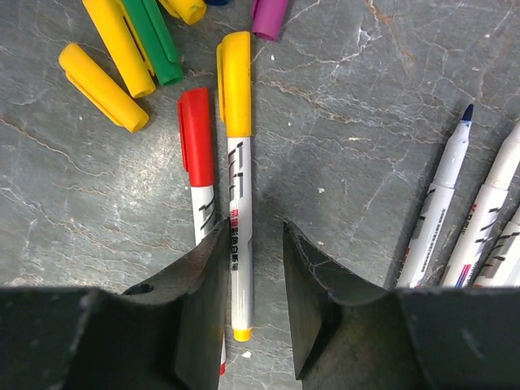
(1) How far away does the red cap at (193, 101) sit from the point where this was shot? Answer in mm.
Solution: 132
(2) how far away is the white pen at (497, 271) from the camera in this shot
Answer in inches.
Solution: 5.6
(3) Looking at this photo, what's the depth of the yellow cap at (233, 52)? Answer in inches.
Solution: 5.0
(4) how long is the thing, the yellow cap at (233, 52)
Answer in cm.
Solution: 4.1
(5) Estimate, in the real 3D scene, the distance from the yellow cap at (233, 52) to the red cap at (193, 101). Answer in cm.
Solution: 2.6
